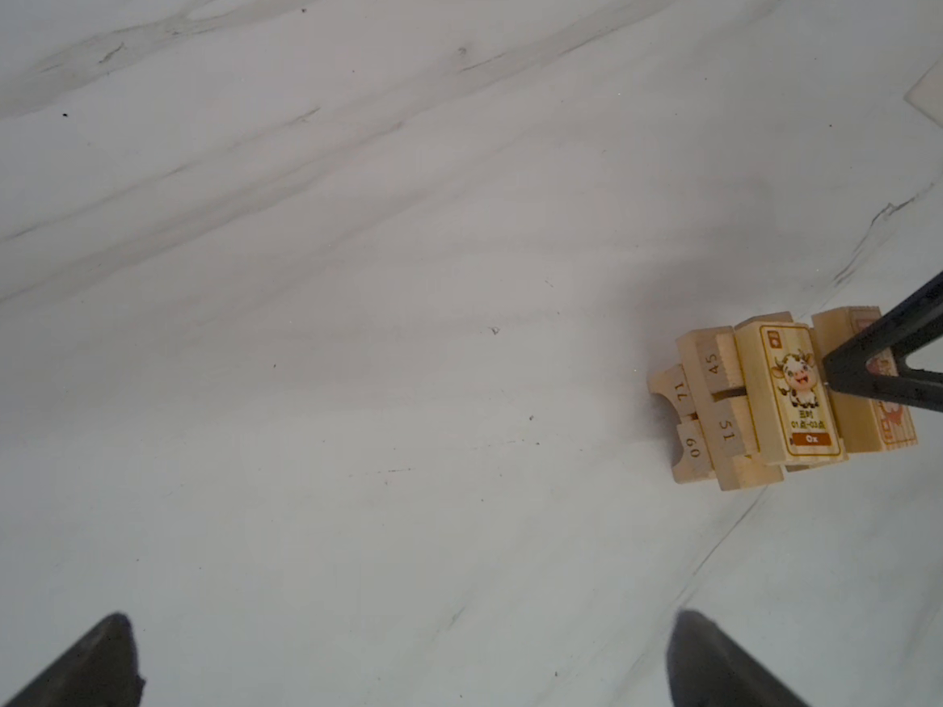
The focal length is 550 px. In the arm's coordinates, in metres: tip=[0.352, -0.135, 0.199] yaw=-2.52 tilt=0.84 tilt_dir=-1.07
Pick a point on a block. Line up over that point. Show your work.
Block: at (787, 395)
Spot straight below the gripper: (346, 594)
Offset right in the image ≈ 0.189 m
Offset up in the image ≈ 0.077 m
Image right, in the arm's axes = (cos(yaw), sin(yaw)) = (cos(-2.52), sin(-2.52)) = (-0.813, -0.582)
Image up, in the arm's axes = (-sin(yaw), cos(yaw)) = (0.582, -0.813)
Move = offset right × image right + offset up × image up = 0.189 × (-0.813, -0.582) + 0.077 × (0.582, -0.813) = (-0.109, -0.173) m
Goal = tip + move = (0.352, -0.135) + (-0.109, -0.173) = (0.243, -0.308) m
Length of the move = √((-0.109)² + (-0.173)²) = 0.204 m
Lined up before moving (within 0.02 m)? 0.204 ≥ 0.02, so no
